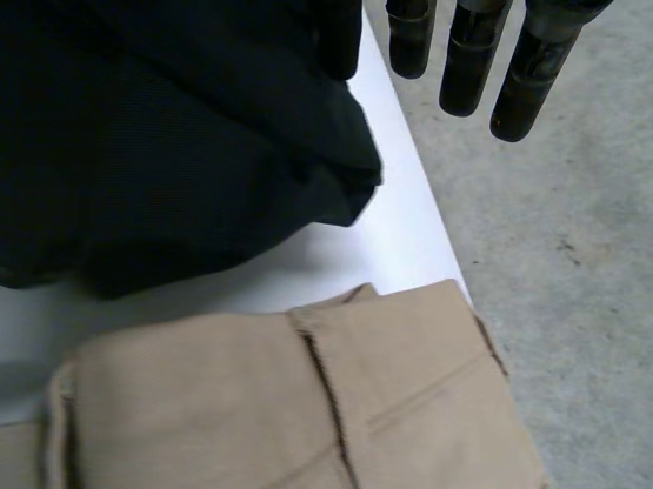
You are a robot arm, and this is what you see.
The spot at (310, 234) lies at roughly 25.3 cm from the camera.
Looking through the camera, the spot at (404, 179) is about 44.3 cm away.
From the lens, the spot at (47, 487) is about 8.7 cm away.
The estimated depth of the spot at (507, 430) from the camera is 19.9 cm.
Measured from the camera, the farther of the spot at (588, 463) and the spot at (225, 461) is the spot at (588, 463).
